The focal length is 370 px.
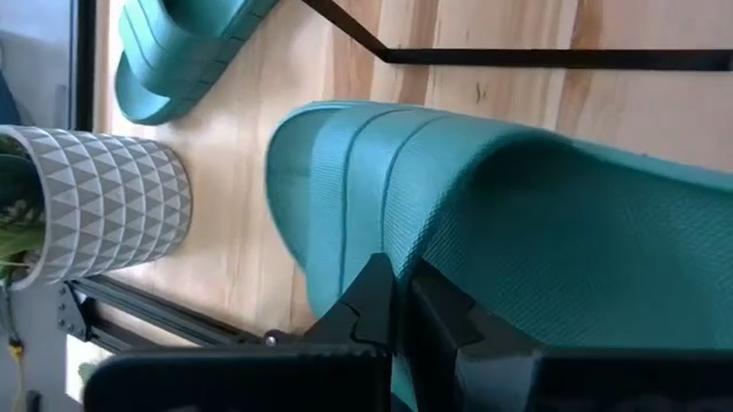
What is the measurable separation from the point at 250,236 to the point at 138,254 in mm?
103

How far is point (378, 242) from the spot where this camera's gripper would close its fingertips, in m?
0.013

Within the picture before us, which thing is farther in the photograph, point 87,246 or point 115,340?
point 115,340

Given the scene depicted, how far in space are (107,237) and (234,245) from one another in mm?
101

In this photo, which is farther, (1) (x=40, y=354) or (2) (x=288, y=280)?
(1) (x=40, y=354)

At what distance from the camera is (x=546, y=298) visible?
128 mm

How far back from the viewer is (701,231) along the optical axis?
11.3 centimetres

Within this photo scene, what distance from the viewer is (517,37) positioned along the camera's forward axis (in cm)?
23.8

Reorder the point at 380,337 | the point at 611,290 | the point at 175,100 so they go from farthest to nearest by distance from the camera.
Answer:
the point at 175,100, the point at 611,290, the point at 380,337

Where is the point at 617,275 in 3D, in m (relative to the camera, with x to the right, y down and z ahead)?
(0.085, 0.023, 0.125)

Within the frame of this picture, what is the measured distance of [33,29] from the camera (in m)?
0.466

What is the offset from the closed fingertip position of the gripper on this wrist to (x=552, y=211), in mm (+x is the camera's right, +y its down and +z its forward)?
(54, -18, 19)

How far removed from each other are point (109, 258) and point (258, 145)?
0.157 metres

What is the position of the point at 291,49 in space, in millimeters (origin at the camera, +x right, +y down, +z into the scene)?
(-65, -134, 311)

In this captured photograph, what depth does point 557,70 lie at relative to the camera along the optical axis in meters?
0.230

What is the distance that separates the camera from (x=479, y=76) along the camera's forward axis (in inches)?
9.81

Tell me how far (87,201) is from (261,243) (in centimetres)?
13.5

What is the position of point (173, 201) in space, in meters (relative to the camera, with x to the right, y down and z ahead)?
(-0.184, -0.007, 0.347)

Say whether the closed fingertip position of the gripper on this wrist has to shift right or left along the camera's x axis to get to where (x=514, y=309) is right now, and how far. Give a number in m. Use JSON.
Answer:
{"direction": "right", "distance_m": 0.040}

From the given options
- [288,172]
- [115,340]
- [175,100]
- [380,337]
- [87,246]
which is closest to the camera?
[380,337]

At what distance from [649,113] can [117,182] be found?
38.2 centimetres

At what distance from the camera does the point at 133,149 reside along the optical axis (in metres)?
0.334

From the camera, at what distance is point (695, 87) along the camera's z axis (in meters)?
0.202

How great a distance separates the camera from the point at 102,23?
41.3cm

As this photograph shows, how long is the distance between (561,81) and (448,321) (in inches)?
8.61

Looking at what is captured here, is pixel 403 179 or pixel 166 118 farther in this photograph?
pixel 166 118

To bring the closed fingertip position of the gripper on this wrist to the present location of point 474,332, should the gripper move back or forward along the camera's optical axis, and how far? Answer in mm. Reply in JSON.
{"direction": "back", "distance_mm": 48}
